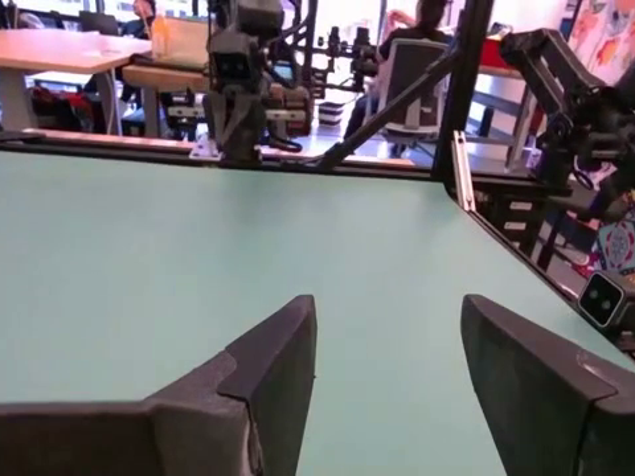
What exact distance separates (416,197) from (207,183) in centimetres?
33.7

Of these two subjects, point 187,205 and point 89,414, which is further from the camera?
point 187,205

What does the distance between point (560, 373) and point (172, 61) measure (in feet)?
7.807

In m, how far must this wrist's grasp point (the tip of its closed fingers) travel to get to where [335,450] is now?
0.194

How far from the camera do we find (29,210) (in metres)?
0.535

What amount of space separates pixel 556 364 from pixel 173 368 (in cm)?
30.7

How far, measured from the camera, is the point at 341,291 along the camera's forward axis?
0.442m

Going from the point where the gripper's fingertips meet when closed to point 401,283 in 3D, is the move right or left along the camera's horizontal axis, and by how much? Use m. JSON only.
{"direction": "right", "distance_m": 0.075}

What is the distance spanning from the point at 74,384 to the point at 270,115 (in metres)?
0.381

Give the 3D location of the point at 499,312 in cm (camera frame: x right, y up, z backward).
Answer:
(3.9, -1.6, -9.0)

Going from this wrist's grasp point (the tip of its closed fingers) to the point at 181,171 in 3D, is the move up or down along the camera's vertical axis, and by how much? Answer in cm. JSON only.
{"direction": "up", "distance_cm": 12.9}

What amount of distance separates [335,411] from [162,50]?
2.237m

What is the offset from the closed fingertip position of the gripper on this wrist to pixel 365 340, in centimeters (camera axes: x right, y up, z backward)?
(2.5, -7.0, -26.5)

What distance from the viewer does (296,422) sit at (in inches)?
3.41

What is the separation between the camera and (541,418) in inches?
2.64

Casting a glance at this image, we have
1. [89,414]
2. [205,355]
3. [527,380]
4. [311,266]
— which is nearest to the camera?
[89,414]

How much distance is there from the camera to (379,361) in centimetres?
34.8

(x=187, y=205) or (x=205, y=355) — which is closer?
(x=205, y=355)

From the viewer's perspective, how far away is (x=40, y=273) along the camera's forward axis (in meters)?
0.421

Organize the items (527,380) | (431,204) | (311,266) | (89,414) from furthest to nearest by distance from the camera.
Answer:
(431,204) > (311,266) > (527,380) > (89,414)

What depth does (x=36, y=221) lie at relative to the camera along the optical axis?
20.16 inches

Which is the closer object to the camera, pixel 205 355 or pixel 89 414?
pixel 89 414

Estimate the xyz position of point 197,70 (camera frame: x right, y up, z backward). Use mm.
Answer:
(-583, 822, -2152)

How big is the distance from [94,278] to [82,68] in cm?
156.8

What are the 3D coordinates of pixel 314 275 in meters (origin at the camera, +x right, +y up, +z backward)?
(-0.003, -0.041, -0.466)

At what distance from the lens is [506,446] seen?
0.080m

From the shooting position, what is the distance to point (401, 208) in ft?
2.163
